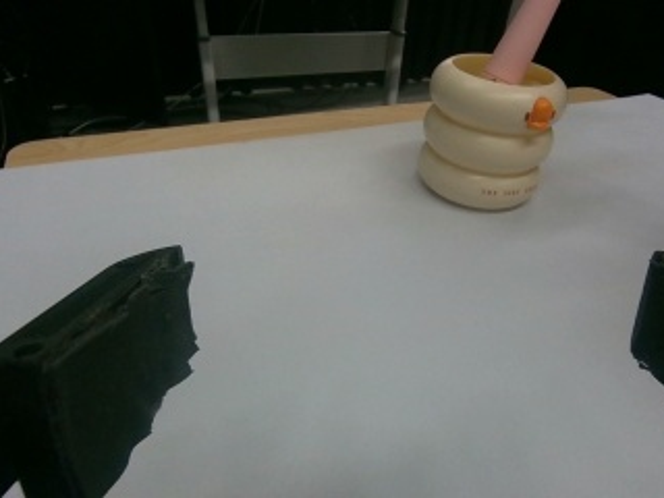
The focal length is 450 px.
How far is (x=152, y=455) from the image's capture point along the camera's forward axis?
195mm

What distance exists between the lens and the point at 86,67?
1677 millimetres

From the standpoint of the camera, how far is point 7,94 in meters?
1.29

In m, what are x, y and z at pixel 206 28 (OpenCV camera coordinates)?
(-0.417, -0.742, 1.545)

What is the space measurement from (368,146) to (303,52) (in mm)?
1467

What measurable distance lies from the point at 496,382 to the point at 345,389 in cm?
7.8

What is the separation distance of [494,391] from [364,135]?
0.30m

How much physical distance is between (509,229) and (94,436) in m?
0.32

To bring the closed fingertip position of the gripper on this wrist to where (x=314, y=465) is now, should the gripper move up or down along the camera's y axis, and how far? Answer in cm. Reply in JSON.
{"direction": "down", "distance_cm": 8.4}

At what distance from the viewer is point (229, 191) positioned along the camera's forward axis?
36.1 centimetres

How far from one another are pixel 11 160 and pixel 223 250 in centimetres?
26.1

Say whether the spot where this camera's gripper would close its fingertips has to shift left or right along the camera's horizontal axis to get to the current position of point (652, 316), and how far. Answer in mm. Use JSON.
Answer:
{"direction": "right", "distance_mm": 43}

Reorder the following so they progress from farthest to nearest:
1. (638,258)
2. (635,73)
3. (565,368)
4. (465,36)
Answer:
(465,36), (635,73), (638,258), (565,368)

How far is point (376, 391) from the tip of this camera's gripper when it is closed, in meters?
0.13

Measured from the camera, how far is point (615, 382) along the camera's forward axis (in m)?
0.23

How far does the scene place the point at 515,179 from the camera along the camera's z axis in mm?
335

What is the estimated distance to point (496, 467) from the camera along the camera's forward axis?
19.1cm

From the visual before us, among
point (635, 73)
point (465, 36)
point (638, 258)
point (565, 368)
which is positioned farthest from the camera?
point (465, 36)

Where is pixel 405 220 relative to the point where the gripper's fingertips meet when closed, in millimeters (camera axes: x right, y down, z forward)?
(37, -29, 227)

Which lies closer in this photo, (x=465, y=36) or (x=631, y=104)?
(x=631, y=104)

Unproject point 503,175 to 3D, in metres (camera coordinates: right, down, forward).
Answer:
(0.130, -0.056, 0.331)

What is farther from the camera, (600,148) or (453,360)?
(600,148)

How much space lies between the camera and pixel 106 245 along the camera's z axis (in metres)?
0.30

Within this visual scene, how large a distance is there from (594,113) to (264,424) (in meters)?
0.56

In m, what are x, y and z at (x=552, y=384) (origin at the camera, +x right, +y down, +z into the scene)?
(0.115, 0.071, 0.225)

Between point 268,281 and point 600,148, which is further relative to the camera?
point 600,148

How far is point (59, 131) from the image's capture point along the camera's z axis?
1.76m
